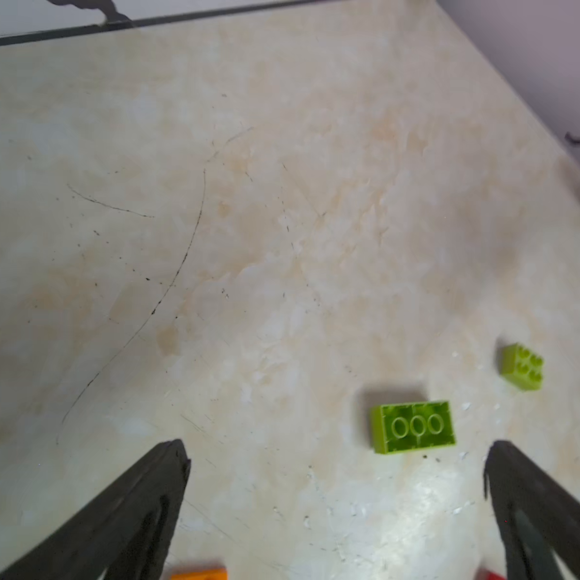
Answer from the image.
To line the gripper up with the lime-green brick at (414, 426), it needs to move 7 cm to the right.
The fingertips would come level with the lime-green brick at (414, 426) after a forward move of 12 cm.
